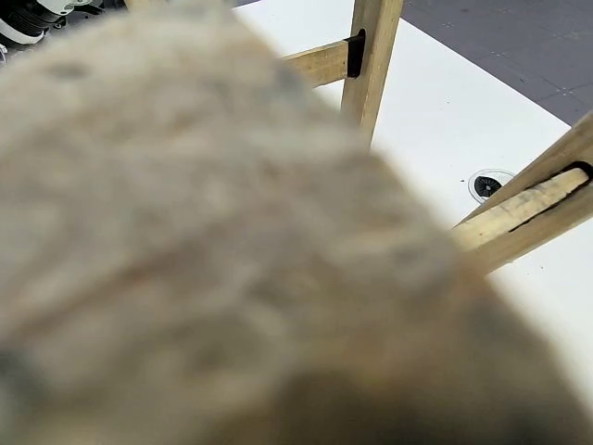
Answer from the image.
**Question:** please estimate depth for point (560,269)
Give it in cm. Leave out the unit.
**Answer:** 24.3

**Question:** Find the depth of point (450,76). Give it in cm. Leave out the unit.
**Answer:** 40.6

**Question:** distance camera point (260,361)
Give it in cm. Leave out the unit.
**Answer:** 6.3

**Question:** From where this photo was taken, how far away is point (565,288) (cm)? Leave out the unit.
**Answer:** 23.3

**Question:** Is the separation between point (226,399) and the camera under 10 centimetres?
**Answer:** yes

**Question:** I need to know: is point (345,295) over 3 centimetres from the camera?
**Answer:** yes

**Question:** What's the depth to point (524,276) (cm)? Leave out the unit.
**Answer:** 24.3

